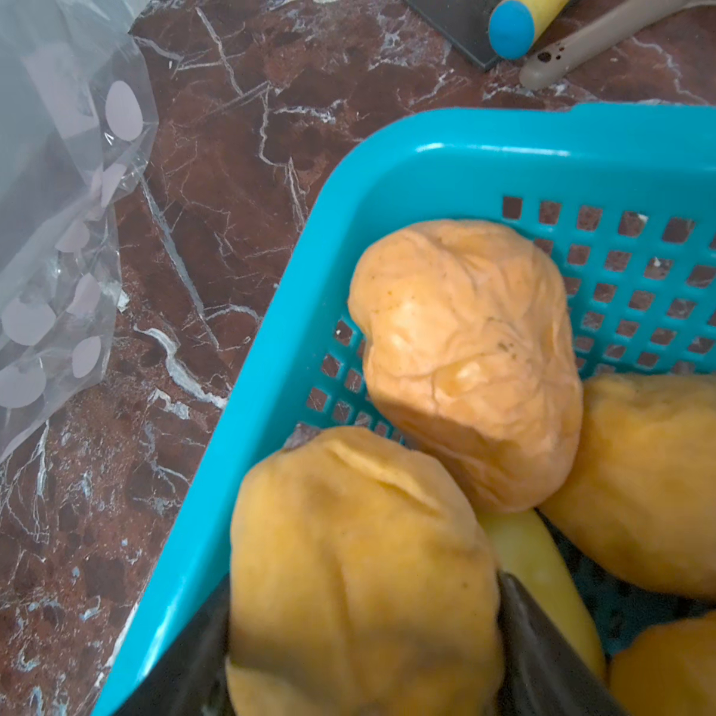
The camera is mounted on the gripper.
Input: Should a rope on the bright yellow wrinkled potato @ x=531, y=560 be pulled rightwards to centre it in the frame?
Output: No.
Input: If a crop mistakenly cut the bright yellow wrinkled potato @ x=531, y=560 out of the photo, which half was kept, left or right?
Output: Left.
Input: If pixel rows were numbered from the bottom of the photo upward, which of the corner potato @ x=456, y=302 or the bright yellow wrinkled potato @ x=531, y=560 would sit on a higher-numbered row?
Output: The corner potato.
